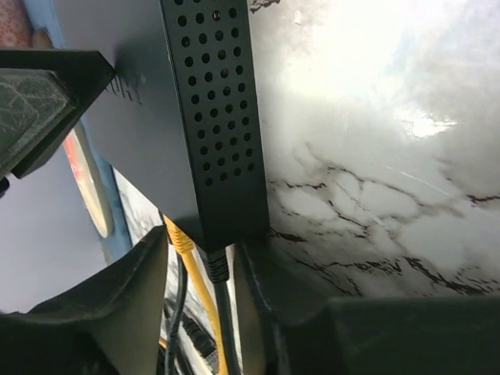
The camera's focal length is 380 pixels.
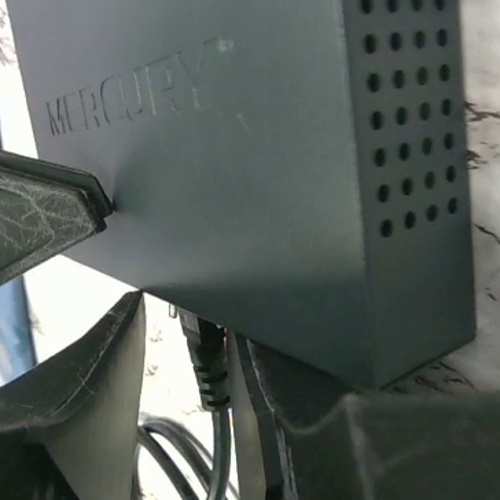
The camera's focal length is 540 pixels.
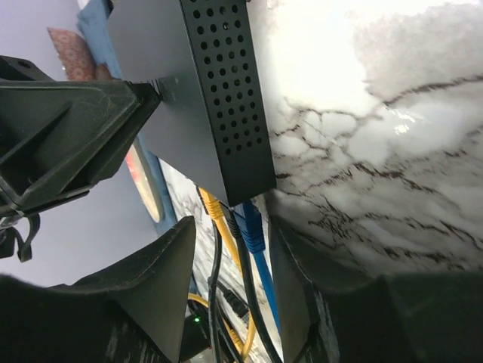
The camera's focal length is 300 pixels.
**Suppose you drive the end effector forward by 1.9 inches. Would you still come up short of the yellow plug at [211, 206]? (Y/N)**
N.

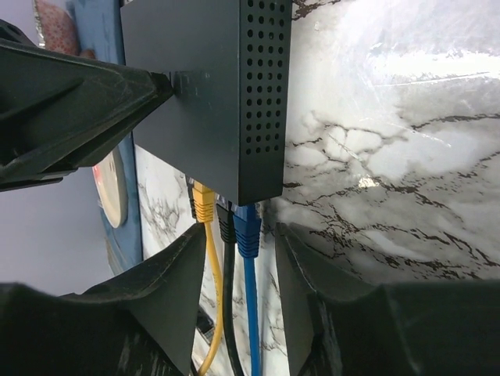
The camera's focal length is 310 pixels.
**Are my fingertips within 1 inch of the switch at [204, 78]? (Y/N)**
N.

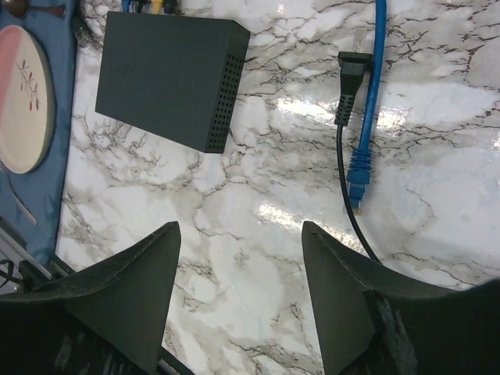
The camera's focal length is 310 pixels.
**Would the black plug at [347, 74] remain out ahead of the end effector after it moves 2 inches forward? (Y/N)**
Y.

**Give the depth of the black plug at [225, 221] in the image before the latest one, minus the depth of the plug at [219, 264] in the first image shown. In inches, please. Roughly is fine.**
1 inch.

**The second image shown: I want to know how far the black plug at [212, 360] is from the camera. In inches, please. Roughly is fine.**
Approximately 6 inches.

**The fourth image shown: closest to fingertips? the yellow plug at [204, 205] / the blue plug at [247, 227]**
The blue plug.

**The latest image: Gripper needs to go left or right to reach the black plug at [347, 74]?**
Right.

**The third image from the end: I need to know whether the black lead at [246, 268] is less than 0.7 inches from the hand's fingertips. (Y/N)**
N.

